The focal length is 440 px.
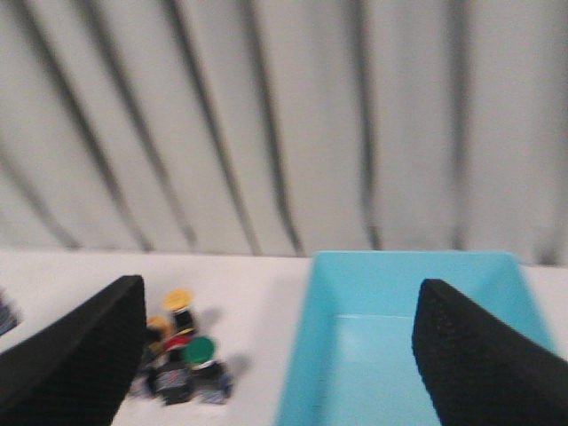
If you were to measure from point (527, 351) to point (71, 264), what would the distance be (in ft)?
2.842

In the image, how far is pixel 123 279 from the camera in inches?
4.27

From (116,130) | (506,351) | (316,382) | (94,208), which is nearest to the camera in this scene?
(506,351)

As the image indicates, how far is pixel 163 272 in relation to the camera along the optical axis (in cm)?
75.3

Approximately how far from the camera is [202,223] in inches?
28.89

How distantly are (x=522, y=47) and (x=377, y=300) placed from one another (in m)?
0.336

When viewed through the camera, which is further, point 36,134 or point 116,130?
point 36,134

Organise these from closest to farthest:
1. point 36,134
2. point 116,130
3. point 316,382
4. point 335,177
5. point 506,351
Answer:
point 506,351, point 316,382, point 335,177, point 116,130, point 36,134

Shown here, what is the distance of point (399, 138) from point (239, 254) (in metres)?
0.346

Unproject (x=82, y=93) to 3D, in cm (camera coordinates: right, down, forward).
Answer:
(-28.9, -15.8, 64.0)

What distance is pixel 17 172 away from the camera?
2.579 feet

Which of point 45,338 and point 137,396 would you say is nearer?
point 45,338

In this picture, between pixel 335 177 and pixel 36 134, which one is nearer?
pixel 335 177

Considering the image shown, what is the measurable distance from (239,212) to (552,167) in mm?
436

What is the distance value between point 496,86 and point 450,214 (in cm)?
19.0

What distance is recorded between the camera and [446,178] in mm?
587

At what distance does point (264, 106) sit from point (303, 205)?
15.6 centimetres

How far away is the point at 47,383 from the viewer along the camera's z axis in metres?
0.072

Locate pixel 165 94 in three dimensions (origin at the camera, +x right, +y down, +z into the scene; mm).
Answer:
(-160, -150, 609)

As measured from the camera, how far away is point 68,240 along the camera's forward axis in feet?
2.821

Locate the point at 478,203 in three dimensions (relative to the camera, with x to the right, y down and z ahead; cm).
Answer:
(26.4, 0.1, 58.8)

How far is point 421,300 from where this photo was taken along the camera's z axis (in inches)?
4.38

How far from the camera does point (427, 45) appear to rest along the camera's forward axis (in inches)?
19.71
